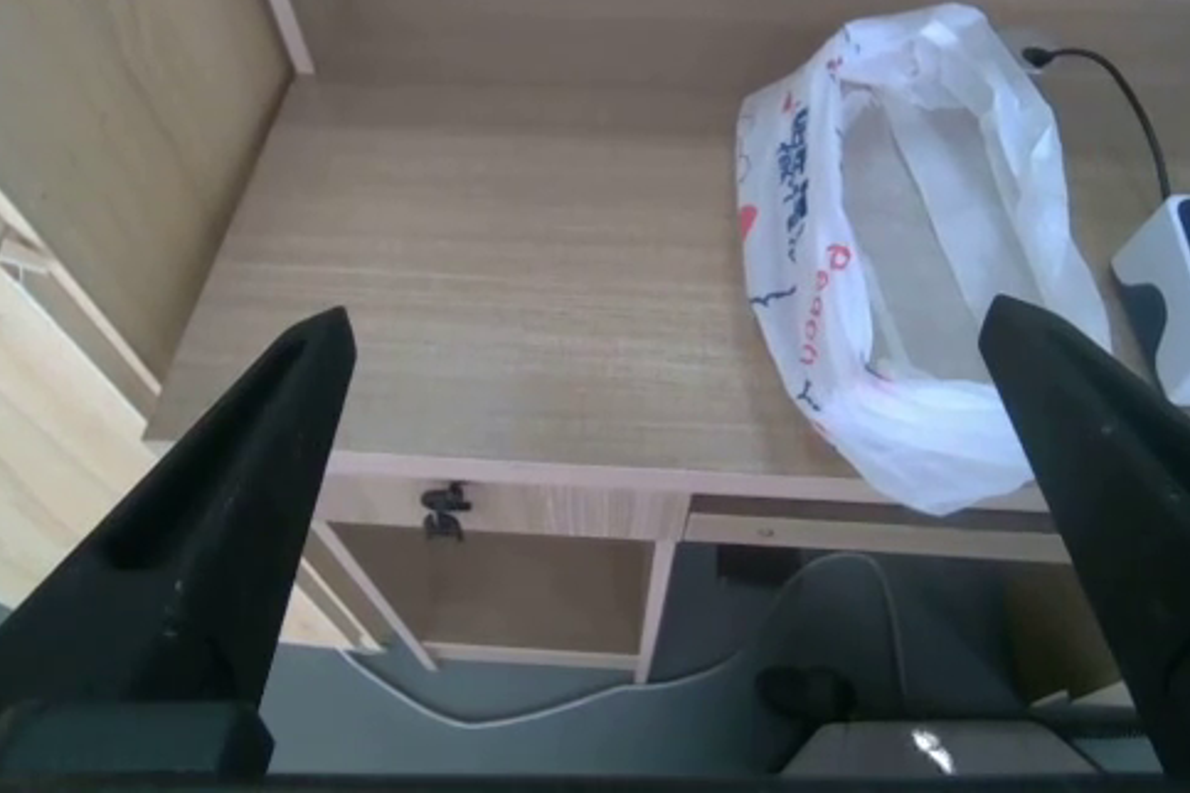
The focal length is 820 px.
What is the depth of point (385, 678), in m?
1.08
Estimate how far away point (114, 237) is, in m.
0.48
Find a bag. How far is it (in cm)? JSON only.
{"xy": [902, 213], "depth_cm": 55.8}
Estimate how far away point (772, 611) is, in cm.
111.8
